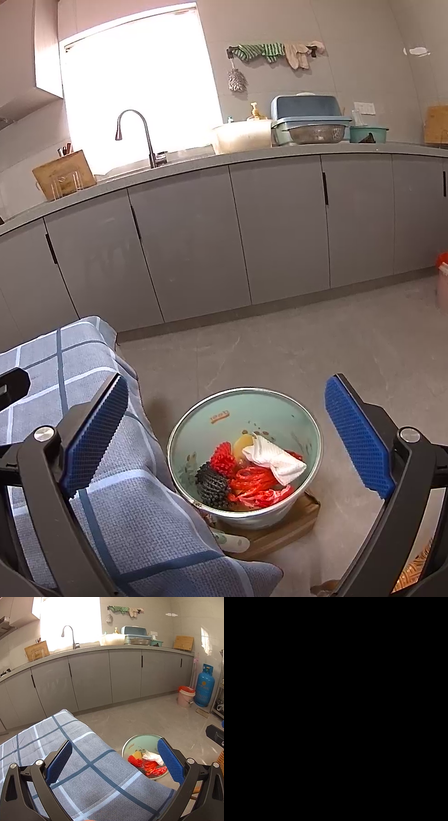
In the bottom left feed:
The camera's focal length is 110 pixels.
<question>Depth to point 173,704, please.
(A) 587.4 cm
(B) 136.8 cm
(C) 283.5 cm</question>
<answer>B</answer>
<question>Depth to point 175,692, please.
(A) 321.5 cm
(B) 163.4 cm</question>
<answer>B</answer>
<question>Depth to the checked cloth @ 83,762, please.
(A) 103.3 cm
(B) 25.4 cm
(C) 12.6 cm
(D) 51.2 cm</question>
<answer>B</answer>
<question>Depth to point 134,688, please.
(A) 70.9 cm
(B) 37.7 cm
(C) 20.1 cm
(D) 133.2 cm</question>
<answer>D</answer>
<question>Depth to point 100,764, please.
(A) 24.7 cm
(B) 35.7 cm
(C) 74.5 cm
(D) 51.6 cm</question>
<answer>A</answer>
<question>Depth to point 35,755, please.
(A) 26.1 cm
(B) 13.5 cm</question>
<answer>A</answer>
